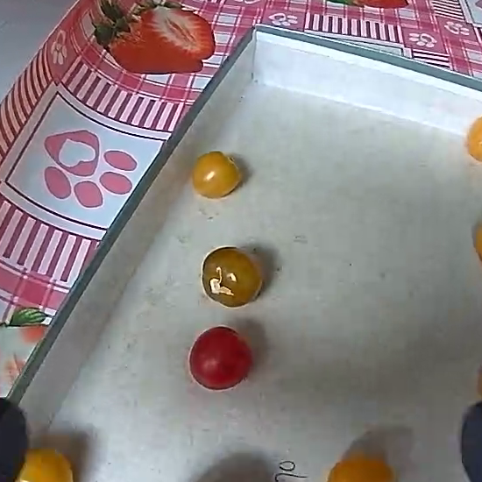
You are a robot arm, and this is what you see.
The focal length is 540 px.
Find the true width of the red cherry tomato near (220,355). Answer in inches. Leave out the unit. 0.8
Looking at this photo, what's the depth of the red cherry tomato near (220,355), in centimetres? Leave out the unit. 17.9
